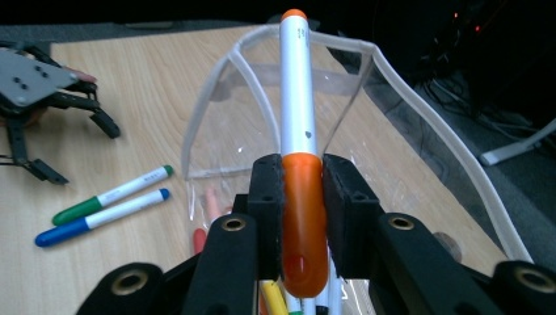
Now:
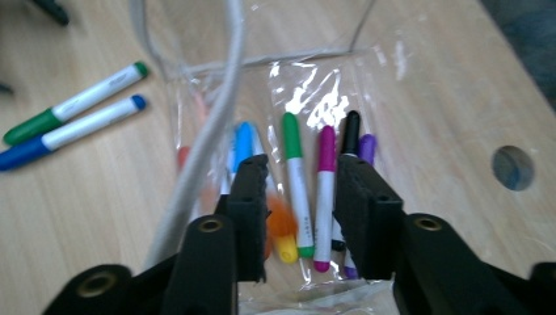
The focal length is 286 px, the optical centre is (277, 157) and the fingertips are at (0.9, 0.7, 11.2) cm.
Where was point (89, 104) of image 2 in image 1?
[127, 193]
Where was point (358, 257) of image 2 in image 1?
[338, 258]
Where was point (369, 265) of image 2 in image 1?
[348, 266]
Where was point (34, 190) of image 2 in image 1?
[66, 263]
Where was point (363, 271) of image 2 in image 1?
[346, 270]
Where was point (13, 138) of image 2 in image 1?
[59, 219]
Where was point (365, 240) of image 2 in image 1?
[342, 242]
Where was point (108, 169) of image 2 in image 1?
[132, 246]
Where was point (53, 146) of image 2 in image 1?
[92, 225]
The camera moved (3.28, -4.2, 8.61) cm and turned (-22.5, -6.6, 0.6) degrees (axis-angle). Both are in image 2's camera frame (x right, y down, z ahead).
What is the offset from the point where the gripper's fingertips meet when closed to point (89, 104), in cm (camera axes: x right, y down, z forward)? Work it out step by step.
Match in image 1: (127, 193)
Lens distortion: small
Corrected for the turn = (127, 193) rotated by (22.5, 6.6, -0.6) degrees = (163, 81)
Disparity in x = 163 - 89 = 74 px
Pixels from centre = 163 - 277 = -114 px
Depth = (focal length · move right - pixels from centre · move ahead) / disparity = (286 · 3.28 - (-114) · 8.61) / 74 = (938.08 - (-981.54)) / 74 = 1919.62 / 74 = 25.9 cm
Right of the camera ≈ -17.2 cm
Down from the camera ≈ -4.9 cm
From the fingertips = (right, down, depth) - fingertips = (-17.2, -4.9, 25.9) - (0.9, 0.7, 11.2) = (-18.1, -5.6, 14.7) cm
Would closing now pinch that exact spot? no
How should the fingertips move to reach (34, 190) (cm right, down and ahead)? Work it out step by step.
Match in image 1: (66, 263)
Lens distortion: small
Corrected for the turn = (66, 263) rotated by (22.5, 6.6, -0.6) degrees = (124, 145)
Disparity in x = 124 - 34 = 90 px
Pixels from centre = 124 - 277 = -153 px
Depth = (focal length · move right - pixels from centre · move ahead) / disparity = (286 · 3.28 - (-153) · 8.61) / 90 = (938.08 - (-1317.33)) / 90 = 2255.41 / 90 = 25.1 cm
Right of the camera ≈ -21.5 cm
Down from the camera ≈ 3.0 cm
From the fingertips = (right, down, depth) - fingertips = (-21.5, 3.0, 25.1) - (0.9, 0.7, 11.2) = (-22.4, 2.3, 13.9) cm
Would closing now pinch that exact spot? no
